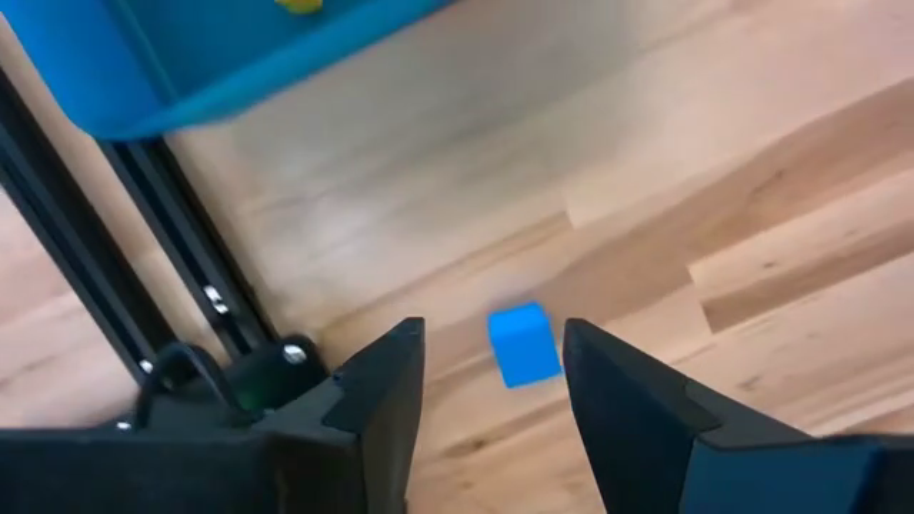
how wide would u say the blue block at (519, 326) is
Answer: 2.9 cm
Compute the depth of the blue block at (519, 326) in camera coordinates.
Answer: 23.1 cm
